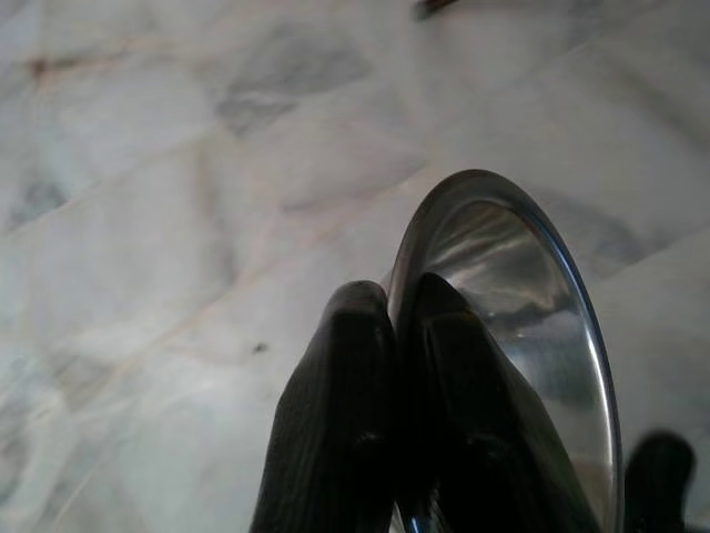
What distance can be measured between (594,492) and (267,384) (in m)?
0.596

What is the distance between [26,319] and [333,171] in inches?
23.79

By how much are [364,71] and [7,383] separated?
2.693 feet

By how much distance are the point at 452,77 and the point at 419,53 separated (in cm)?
7.0

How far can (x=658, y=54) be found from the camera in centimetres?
79.8

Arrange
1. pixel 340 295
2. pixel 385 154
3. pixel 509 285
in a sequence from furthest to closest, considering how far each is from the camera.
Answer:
1. pixel 385 154
2. pixel 509 285
3. pixel 340 295

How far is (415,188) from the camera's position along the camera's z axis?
0.749 metres

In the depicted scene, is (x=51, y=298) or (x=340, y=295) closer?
(x=340, y=295)

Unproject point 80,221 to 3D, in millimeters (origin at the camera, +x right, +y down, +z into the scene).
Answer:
(-500, -80, 800)

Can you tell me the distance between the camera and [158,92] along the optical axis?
80.5cm

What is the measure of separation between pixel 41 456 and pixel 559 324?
2.872 feet

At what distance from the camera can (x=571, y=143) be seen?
781 mm

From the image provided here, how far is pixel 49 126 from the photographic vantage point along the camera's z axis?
824mm

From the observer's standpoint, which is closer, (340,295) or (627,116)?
(340,295)

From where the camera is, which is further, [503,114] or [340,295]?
[503,114]

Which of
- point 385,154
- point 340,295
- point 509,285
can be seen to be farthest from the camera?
point 385,154

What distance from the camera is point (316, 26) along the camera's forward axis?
0.793m

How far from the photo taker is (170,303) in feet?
2.473

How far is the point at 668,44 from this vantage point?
0.799 meters

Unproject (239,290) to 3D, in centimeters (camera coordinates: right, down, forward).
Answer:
(-19.7, 3.9, 73.4)

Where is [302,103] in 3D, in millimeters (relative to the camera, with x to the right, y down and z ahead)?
(-100, -281, 778)

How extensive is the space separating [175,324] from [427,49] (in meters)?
0.638

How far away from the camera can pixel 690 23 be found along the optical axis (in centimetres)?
80.1
